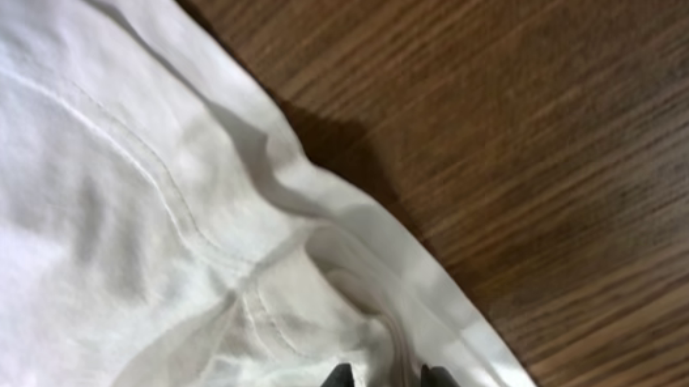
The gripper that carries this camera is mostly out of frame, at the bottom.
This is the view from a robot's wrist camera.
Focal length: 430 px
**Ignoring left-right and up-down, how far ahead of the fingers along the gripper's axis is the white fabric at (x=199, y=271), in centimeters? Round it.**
About 2 centimeters, forward only.

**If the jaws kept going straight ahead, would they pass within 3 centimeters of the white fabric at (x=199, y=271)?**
no

